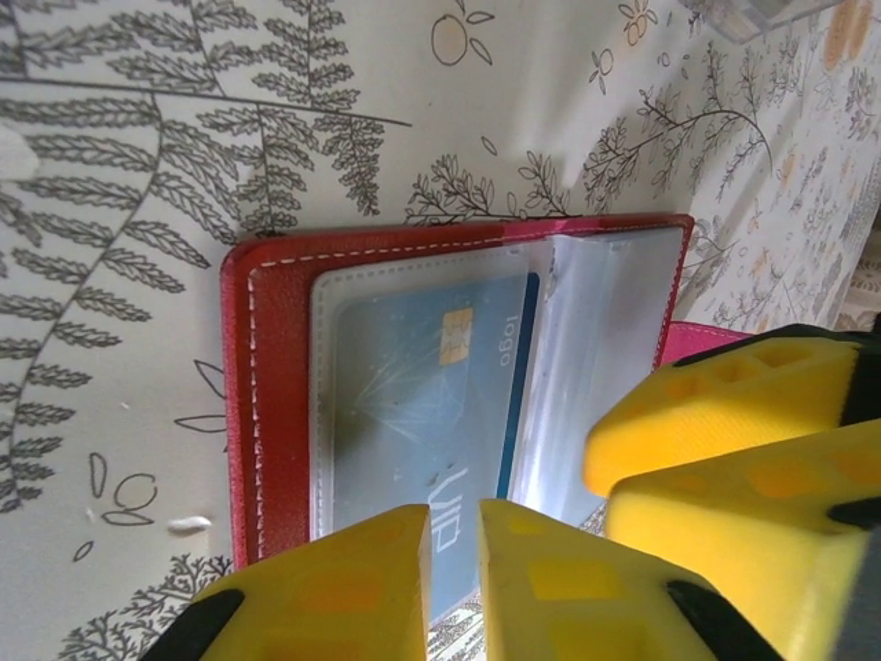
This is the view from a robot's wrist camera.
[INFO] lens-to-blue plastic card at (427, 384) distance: 107 millimetres
